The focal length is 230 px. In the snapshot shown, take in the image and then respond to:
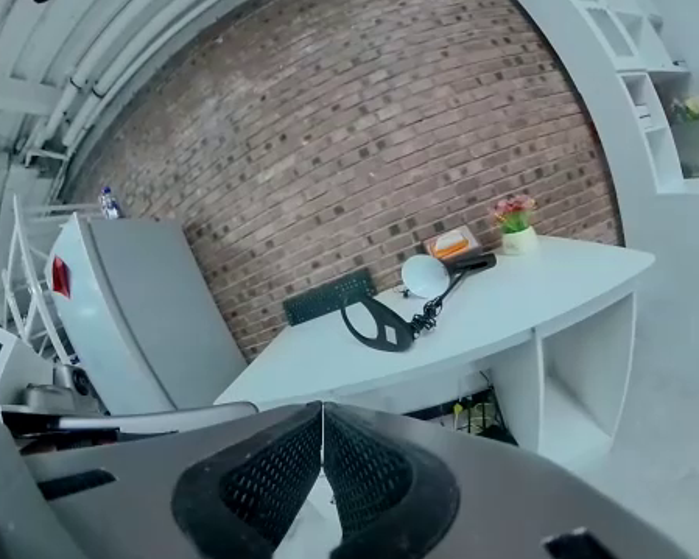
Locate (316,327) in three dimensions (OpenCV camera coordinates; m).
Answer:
(-0.125, 0.187, 0.888)

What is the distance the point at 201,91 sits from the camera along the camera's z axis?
2.958ft

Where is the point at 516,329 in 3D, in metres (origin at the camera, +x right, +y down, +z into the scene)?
(0.307, 0.087, 0.384)

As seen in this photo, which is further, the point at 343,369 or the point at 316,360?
the point at 316,360

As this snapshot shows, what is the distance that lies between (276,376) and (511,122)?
1.32 meters

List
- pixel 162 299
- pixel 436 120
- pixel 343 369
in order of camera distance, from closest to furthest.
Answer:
pixel 343 369
pixel 162 299
pixel 436 120

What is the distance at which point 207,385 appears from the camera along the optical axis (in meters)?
0.82

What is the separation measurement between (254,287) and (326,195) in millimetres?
550

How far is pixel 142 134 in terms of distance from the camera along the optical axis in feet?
3.20

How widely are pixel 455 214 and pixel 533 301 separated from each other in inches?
22.94

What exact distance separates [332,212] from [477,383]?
100.8 cm

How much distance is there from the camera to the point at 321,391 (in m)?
0.47

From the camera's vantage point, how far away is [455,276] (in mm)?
712

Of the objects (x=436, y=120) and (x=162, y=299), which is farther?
(x=436, y=120)

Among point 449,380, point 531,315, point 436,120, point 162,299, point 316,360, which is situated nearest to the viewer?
point 531,315

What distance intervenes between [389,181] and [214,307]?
99.4 centimetres

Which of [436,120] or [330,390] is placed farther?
[436,120]

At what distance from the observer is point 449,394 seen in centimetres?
100.7

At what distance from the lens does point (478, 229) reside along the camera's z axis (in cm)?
92.5

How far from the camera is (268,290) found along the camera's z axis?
108.1 centimetres

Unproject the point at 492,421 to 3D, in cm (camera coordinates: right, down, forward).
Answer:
(63.3, 60.0, 84.7)

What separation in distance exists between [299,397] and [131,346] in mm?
612

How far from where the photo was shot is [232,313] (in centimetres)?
113.0
